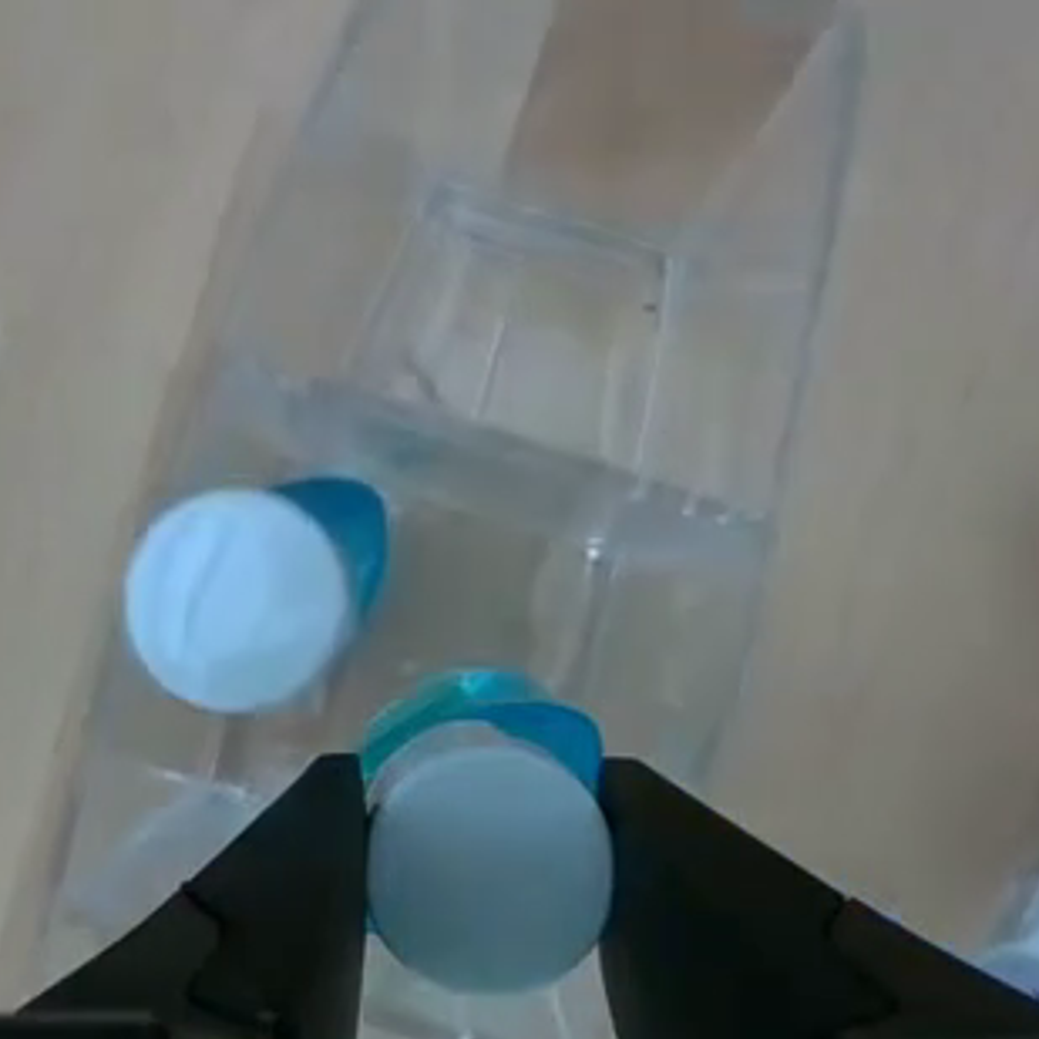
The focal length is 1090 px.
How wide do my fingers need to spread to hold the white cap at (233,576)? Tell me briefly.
The white cap at (233,576) is roughly 2.2 centimeters across.

